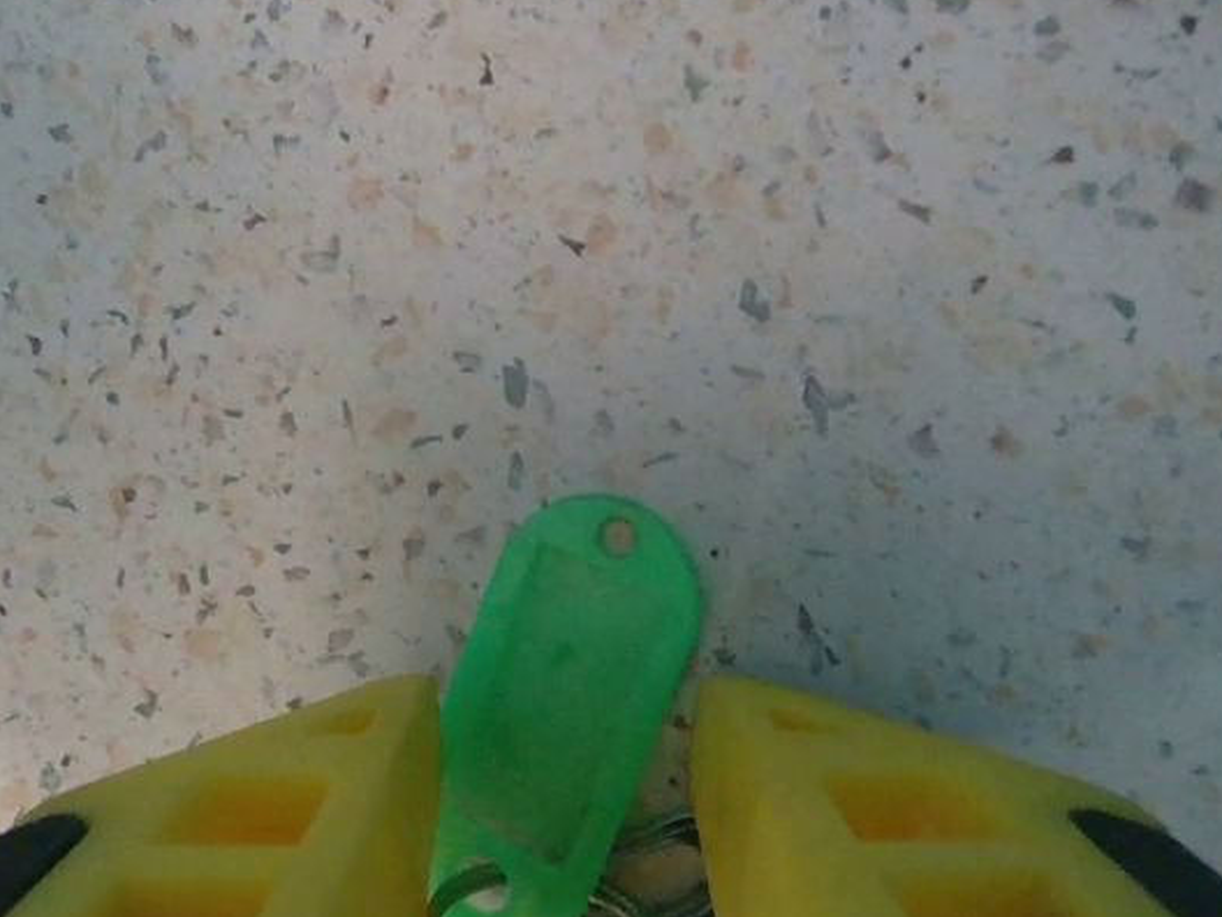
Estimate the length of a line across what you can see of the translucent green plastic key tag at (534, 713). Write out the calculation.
Actual size ≈ 2.2 cm
Edge pixels: (455, 681), (646, 758)
Size in pixels = √((646 - 455)² + (758 - 681)²) = 206 px
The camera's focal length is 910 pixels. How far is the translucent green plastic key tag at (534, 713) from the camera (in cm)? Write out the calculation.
Depth = focal length · actual size / size in pixels = 910 · 2.2 / 206 = 9.7 cm
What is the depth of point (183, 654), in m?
0.11
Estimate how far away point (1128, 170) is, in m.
0.08
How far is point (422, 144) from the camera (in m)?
0.10
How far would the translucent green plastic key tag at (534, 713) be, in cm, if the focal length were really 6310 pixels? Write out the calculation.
Depth = focal length · actual size / size in pixels = 6310 · 2.2 / 206 = 67.4 cm
